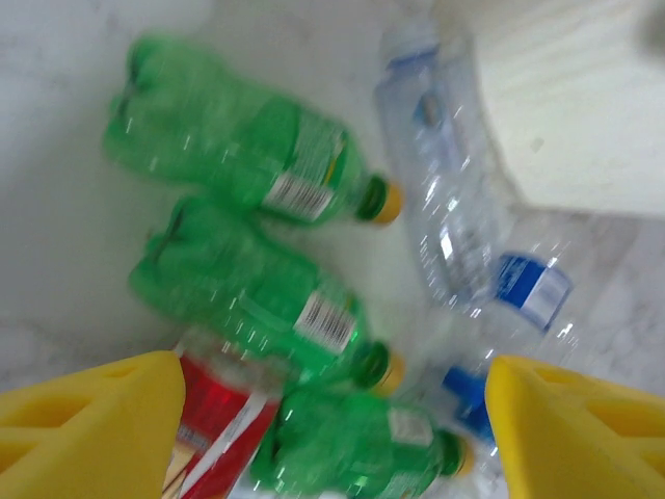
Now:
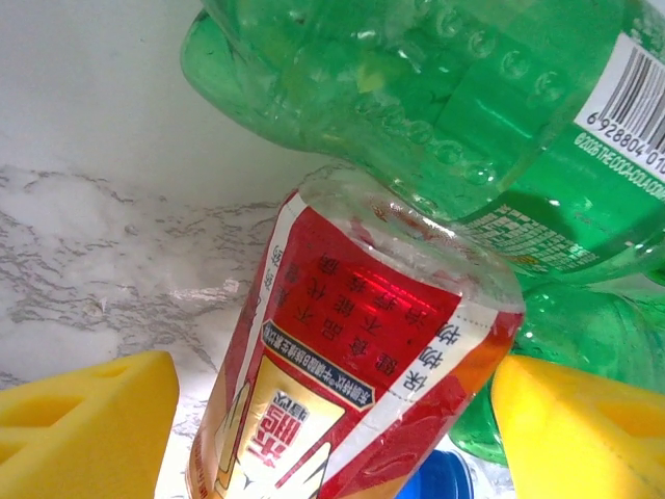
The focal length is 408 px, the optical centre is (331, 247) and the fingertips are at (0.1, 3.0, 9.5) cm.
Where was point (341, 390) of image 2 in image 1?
[194, 442]
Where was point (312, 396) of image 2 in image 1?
[180, 446]
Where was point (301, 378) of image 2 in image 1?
[176, 437]
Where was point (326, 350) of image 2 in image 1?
[188, 422]
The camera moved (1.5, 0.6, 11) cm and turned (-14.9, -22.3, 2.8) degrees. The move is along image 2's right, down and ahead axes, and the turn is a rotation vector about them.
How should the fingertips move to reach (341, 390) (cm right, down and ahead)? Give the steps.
Same point in image 1: (194, 442)
Lens distortion: small
Corrected for the turn = (194, 442) rotated by (14.9, 22.3, -2.8) degrees = (369, 319)
Disparity in y = 319 − 390 = -71 px
Pixels from centre = 319 − 247 = 72 px
Depth = (focal length × move down − pixels from centre × move ahead) ÷ disparity = (408 × 0.6 − 72 × 11) ÷ (-71) = (244.8 − 792) ÷ (-71) = -547.2 ÷ (-71) = 7.7 cm
Right of the camera = (x − centre x) × depth ÷ focal length = (341 − 331) × 7.7 ÷ 408 = 0.2 cm
Down from the camera = (y − centre y) × depth ÷ focal length = (390 − 247) × 7.7 ÷ 408 = 2.7 cm
From the fingertips = (right, down, depth) − fingertips = (0.2, 2.7, 7.7) − (0.1, 3.0, 9.5) = (0.1, -0.3, -1.8) cm
Would closing now pinch that exact spot? maybe
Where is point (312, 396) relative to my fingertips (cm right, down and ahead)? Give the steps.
Same point in image 1: (180, 446)
Lens distortion: small
Corrected for the turn = (180, 446) rotated by (14.9, 22.3, -2.8) degrees = (357, 321)
Disparity in y = 321 − 396 = -75 px
Pixels from centre = 321 − 247 = 74 px
Depth = (focal length × move down − pixels from centre × move ahead) ÷ disparity = (408 × 0.6 − 74 × 11) ÷ (-75) = (244.8 − 814) ÷ (-75) = -569.2 ÷ (-75) = 7.6 cm
Right of the camera = (x − centre x) × depth ÷ focal length = (312 − 331) × 7.6 ÷ 408 = -0.4 cm
Down from the camera = (y − centre y) × depth ÷ focal length = (396 − 247) × 7.6 ÷ 408 = 2.8 cm
From the fingertips = (right, down, depth) − fingertips = (-0.4, 2.8, 7.6) − (0.1, 3.0, 9.5) = (-0.5, -0.2, -1.9) cm
Would closing now pinch that exact spot? maybe
